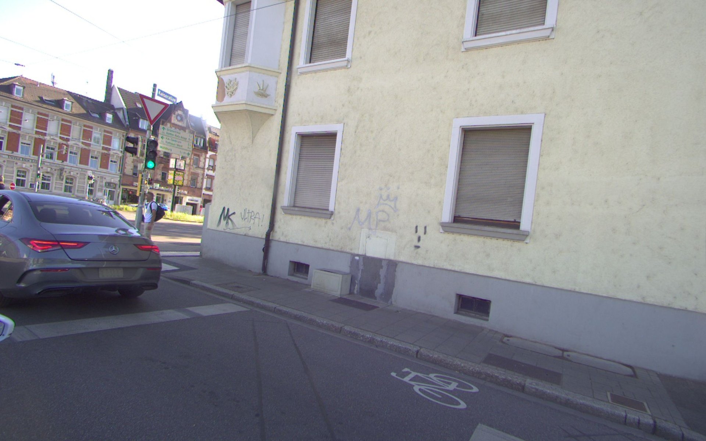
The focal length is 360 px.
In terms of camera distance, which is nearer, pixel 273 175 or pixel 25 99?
pixel 273 175

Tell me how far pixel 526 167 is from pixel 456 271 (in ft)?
6.95

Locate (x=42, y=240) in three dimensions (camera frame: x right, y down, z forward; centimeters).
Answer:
(-353, 11, 410)

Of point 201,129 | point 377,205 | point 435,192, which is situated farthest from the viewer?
point 201,129

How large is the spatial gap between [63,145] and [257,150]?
53.6 m

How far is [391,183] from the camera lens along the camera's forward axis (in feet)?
24.4

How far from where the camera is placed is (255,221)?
9.41 meters

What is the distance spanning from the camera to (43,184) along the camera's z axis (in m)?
47.4

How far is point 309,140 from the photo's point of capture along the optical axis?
349 inches

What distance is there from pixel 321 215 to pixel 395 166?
6.58 feet

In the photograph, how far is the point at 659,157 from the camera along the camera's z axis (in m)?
5.27

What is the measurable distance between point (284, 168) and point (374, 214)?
278 cm

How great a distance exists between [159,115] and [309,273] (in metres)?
6.34

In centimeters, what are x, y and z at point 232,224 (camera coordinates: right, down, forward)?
(-333, -16, 986)

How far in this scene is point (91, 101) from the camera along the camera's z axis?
5421 cm

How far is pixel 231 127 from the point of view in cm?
986

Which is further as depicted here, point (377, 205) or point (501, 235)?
point (377, 205)

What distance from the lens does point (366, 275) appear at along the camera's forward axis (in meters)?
7.56

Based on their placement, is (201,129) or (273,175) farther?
(201,129)

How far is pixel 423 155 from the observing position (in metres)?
7.07

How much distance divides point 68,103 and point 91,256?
5869 centimetres

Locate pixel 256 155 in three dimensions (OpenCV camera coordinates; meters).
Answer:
(-2.56, -1.89, 9.52)

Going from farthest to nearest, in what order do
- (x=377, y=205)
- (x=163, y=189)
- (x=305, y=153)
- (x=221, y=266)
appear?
(x=163, y=189)
(x=221, y=266)
(x=305, y=153)
(x=377, y=205)
